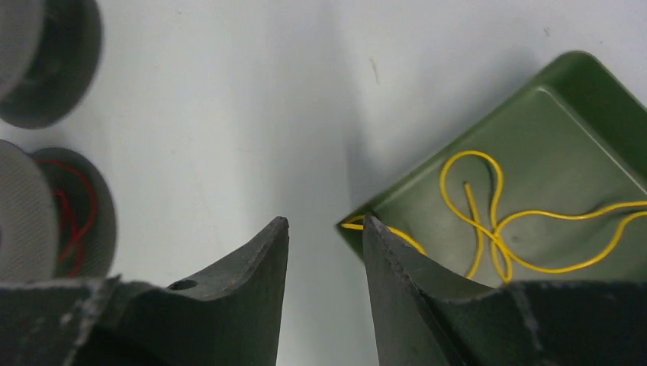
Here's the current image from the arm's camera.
Seen from the wrist camera, the dark grey perforated spool @ (27,207) is offset from the fingertips by 27.9cm to the left.
The axial distance from the jaws to the dark grey perforated spool @ (27,207) is 9.4cm.
